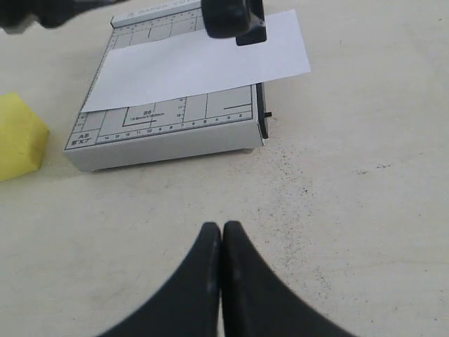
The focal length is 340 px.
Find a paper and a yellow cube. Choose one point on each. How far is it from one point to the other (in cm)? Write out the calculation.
Paper: at (191, 63), depth ≈ 34.6 cm
Yellow cube: at (24, 133), depth ≈ 35.5 cm
Difference in the image plane ≈ 18.4 cm
Depth difference = 35.5 − 34.6 = 0.9 cm
Straight-line distance = √(difference in the image plane² + depth difference²) = √(18.4² + 0.9²) = 18.4 cm
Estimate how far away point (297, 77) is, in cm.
34.6
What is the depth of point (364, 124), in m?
0.287
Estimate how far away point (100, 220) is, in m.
0.297
